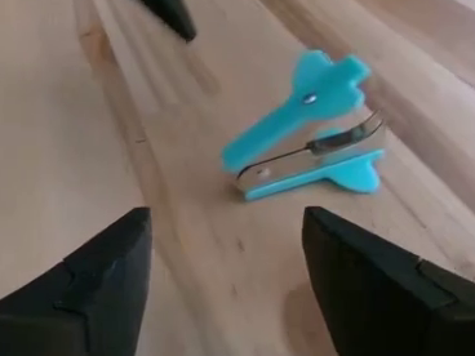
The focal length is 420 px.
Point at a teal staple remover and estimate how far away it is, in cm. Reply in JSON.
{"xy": [336, 158], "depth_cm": 14.5}
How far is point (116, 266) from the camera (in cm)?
7.3
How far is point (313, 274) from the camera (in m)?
0.099
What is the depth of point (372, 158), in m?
0.149
